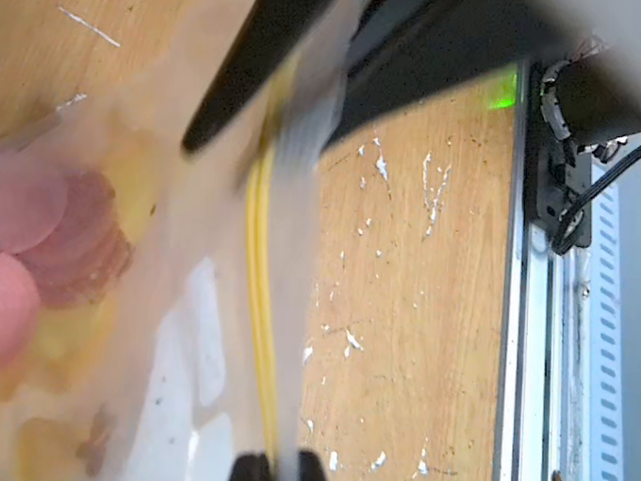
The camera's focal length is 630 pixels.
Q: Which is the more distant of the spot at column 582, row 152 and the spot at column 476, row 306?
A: the spot at column 582, row 152
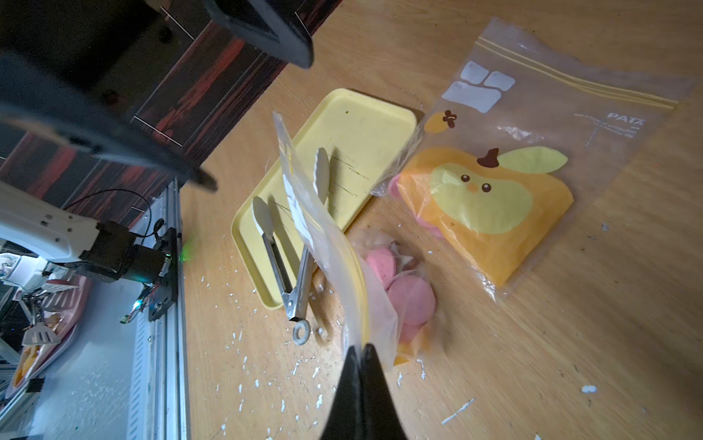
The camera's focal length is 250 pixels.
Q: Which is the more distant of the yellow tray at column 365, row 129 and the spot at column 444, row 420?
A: the yellow tray at column 365, row 129
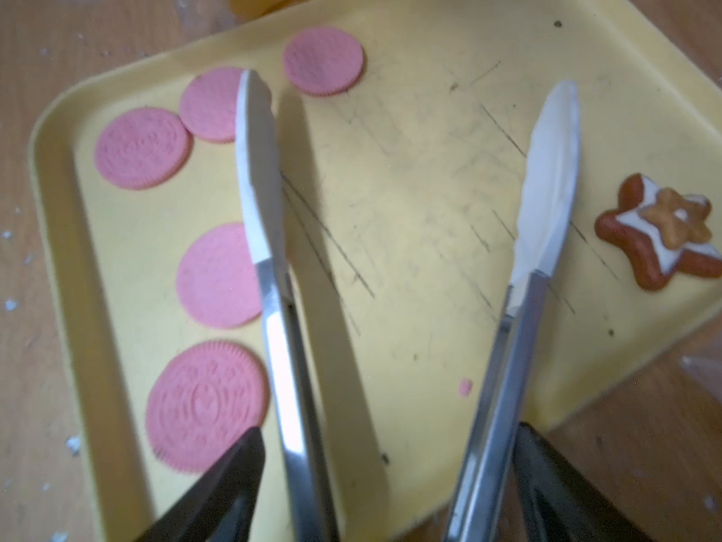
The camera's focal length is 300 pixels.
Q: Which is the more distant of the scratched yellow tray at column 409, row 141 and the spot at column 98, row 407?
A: the scratched yellow tray at column 409, row 141
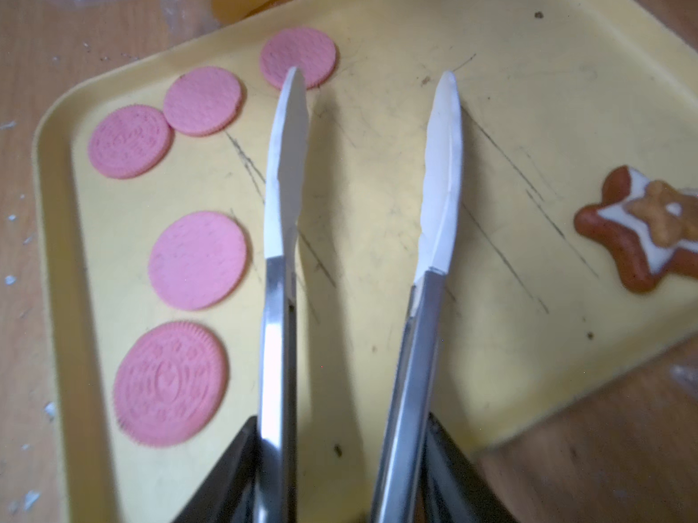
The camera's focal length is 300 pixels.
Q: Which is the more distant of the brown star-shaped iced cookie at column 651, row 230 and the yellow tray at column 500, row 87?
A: the yellow tray
